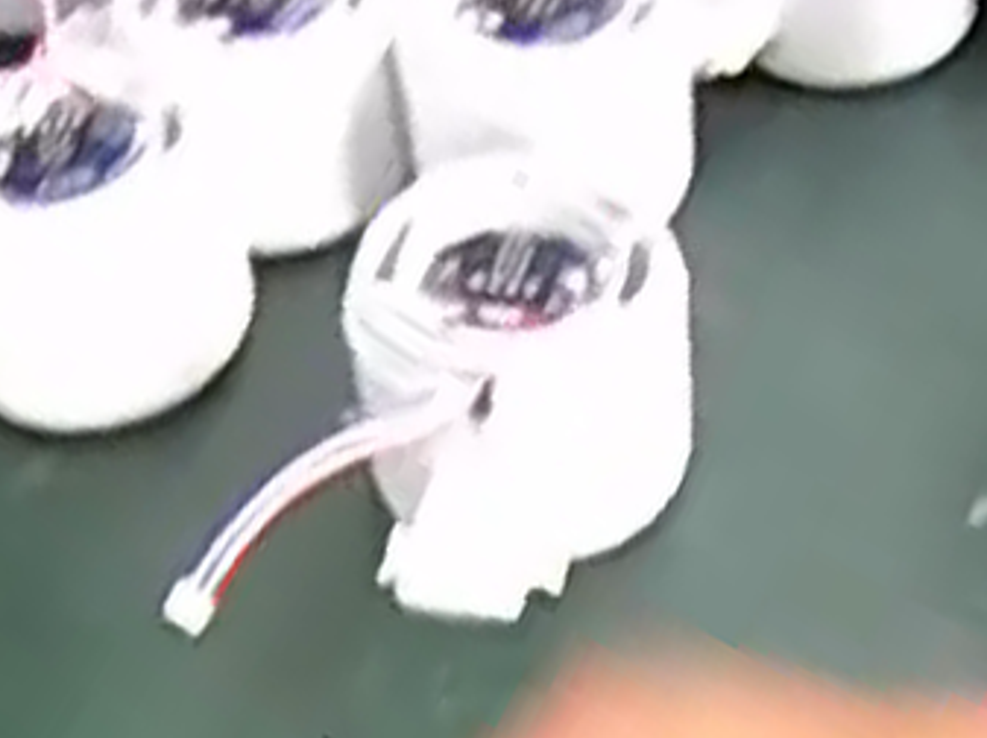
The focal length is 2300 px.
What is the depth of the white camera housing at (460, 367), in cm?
39.9
